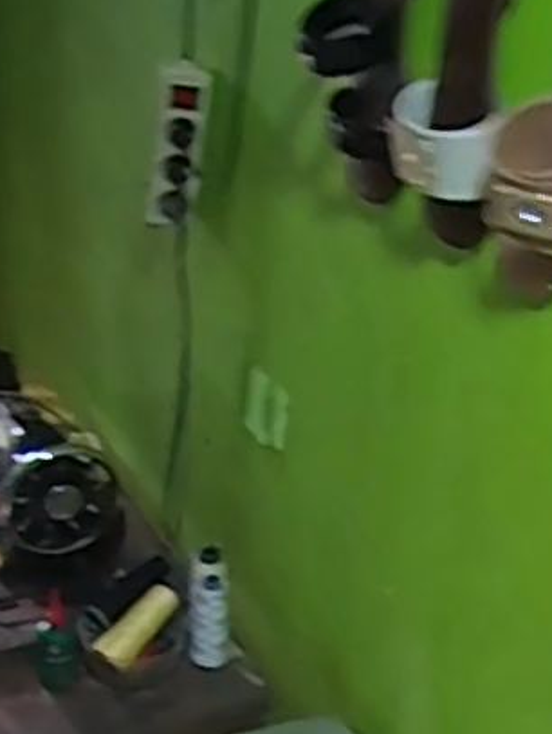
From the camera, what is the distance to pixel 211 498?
1370 mm

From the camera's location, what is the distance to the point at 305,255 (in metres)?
1.08

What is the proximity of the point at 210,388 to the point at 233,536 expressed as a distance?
0.20 metres

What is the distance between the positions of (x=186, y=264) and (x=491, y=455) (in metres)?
0.55

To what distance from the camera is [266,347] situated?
122.8 centimetres

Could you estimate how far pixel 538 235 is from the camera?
689mm

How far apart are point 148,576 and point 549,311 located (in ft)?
2.18

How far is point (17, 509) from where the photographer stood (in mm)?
1167

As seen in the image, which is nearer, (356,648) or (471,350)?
(471,350)

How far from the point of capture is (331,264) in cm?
104.3

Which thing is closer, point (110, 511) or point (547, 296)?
point (547, 296)

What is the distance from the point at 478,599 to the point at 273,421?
336mm

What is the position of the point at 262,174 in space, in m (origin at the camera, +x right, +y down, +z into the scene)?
(-0.014, -0.201, 1.103)

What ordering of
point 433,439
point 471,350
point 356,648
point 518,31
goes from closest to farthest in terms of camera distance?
point 518,31
point 471,350
point 433,439
point 356,648

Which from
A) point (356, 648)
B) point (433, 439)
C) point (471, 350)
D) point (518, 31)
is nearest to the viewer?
point (518, 31)

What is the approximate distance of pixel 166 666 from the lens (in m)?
1.15

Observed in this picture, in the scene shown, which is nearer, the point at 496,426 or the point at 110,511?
the point at 496,426

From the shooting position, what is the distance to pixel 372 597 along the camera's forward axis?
1073 millimetres

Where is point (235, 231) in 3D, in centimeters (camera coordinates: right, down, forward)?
(-4.6, -15.2, 118.6)

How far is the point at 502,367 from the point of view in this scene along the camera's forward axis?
827 millimetres

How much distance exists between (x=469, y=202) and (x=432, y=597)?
15.99 inches

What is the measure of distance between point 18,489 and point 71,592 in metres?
0.20

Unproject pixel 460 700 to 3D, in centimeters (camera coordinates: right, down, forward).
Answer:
(17.3, 31.1, 94.0)
